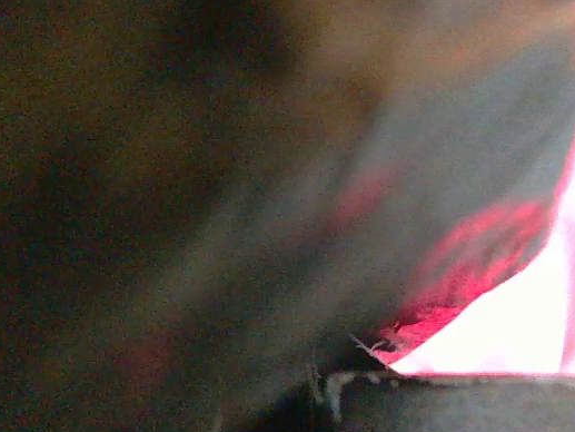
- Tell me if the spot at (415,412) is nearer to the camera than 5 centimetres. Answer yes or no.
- Yes.
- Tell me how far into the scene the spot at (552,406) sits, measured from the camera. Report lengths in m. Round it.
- The depth is 0.03 metres.
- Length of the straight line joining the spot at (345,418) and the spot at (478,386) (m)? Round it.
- roughly 0.01 metres
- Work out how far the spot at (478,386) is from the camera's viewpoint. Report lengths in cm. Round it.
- The spot at (478,386) sits about 3 centimetres away.
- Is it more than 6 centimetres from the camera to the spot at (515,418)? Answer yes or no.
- No.
